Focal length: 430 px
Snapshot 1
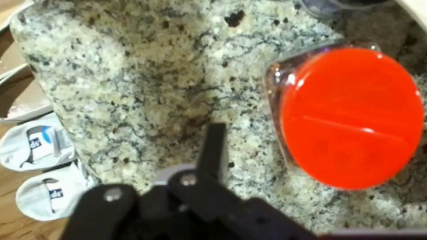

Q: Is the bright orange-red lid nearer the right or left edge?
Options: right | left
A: right
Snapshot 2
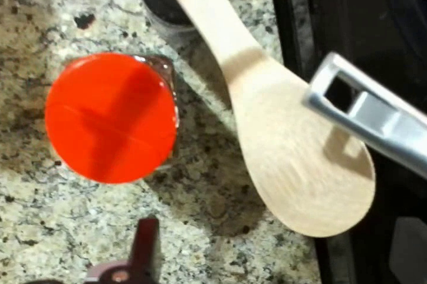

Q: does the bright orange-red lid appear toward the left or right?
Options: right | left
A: left
